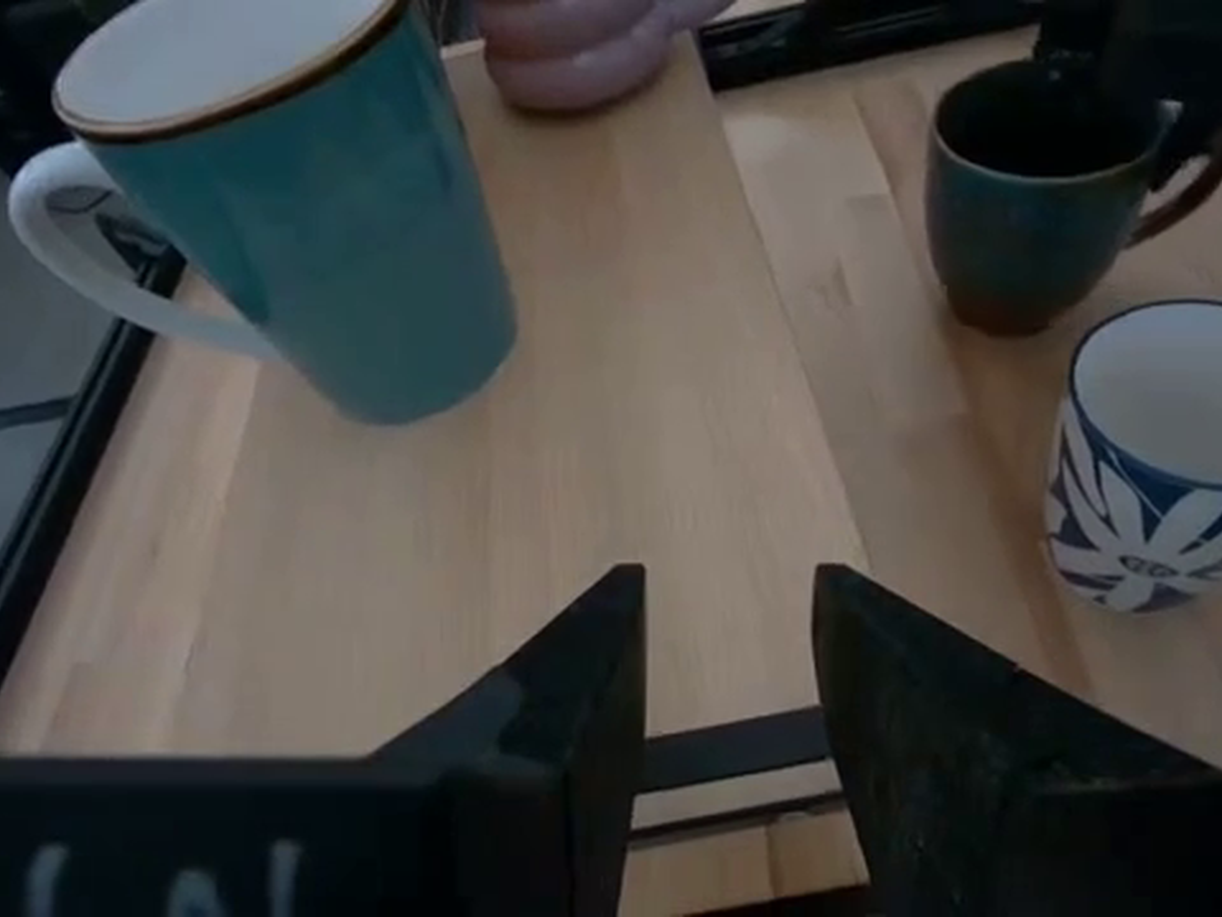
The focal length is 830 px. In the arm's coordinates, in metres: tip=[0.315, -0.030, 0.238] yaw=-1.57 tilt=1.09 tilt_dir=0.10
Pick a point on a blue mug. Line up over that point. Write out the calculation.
Blue mug: pixel (258, 113)
Going straight down, the gripper lands at: (787, 793)
Gap right in the picture: about -0.096 m
Gap up in the picture: about 0.120 m
Picture right, in the arm's axes = (cos(yaw), sin(yaw)) = (cos(-1.57), sin(-1.57)) = (0.001, -1.000)
Picture up, in the arm's axes = (-sin(yaw), cos(yaw)) = (1.000, 0.001)
Move = gap right * picture right + gap up * picture up = -0.096 * (0.001, -1.000) + 0.120 * (1.000, 0.001) = (0.120, 0.096) m
New position = tip + move = (0.315, -0.030) + (0.120, 0.096) = (0.435, 0.066) m
Length of the move = sqrt(0.120^2 + 0.096^2) = 0.154 m
Lined up to begin with (within 0.02 m)? 0.154 >= 0.02, so no
